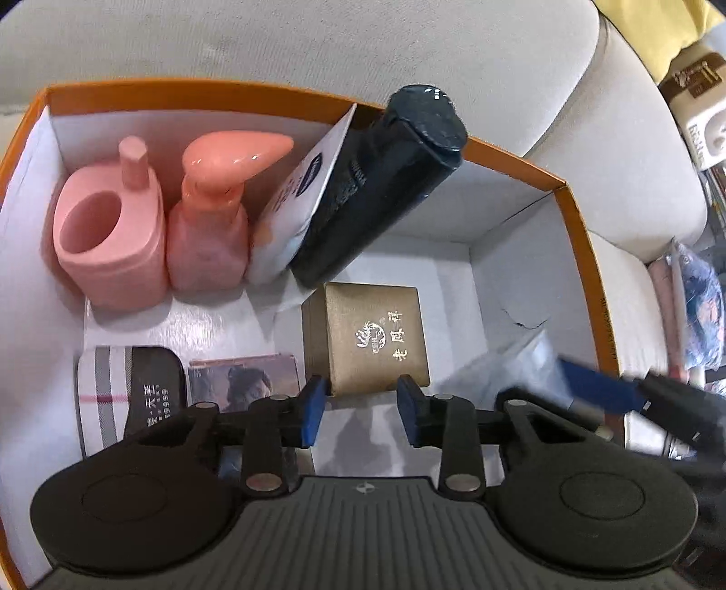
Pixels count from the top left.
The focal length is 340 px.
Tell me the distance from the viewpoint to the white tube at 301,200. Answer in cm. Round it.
11
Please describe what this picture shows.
A black gripper is positioned over an open white box with orange-brown edges that holds a gold-coloured box, pink containers, a dark cylindrical item and other small objects, with pale cushions behind it.
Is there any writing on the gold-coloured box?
Yes, there is.
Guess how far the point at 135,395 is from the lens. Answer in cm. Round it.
13
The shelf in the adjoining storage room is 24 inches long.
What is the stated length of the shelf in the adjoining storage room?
The shelf is stated to be 24 inches long.
